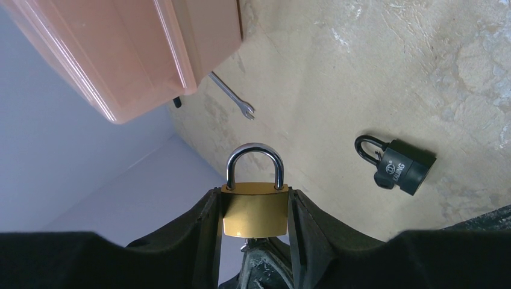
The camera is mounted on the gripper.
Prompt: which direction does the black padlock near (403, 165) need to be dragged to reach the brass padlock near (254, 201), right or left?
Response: left

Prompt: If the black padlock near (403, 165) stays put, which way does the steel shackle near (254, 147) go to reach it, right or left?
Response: right

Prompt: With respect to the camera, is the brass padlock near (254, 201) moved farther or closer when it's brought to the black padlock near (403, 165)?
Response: farther

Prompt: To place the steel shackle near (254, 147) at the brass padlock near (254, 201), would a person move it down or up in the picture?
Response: down

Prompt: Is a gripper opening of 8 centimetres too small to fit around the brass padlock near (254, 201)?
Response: no

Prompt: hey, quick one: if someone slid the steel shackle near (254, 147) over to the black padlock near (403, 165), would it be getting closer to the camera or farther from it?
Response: farther

